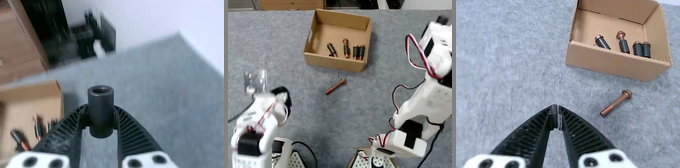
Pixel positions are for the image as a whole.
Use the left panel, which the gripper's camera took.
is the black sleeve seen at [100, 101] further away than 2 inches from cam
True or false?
True
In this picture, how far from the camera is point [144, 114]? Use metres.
Roughly 0.401 metres
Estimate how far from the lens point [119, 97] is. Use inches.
Roughly 17.0 inches
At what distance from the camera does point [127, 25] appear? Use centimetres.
Roughly 82.3 centimetres
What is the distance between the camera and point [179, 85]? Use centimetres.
Roughly 43.7 centimetres
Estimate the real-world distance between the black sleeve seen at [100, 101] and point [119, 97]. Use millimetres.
Roughly 316 millimetres
